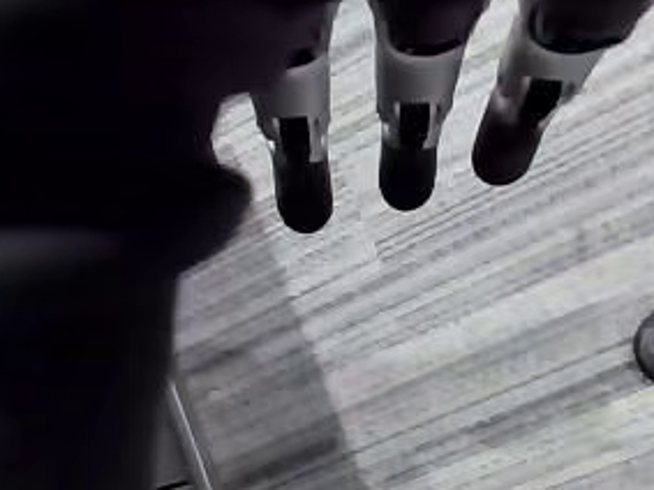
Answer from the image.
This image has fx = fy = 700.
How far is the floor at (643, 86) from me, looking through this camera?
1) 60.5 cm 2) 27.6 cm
1
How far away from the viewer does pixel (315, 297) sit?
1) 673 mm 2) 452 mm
1
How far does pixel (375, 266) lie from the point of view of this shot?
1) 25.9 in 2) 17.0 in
1
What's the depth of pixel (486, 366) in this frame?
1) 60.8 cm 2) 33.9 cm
1
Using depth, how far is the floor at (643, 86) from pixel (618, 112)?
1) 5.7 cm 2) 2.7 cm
2
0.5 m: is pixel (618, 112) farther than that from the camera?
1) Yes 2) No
1
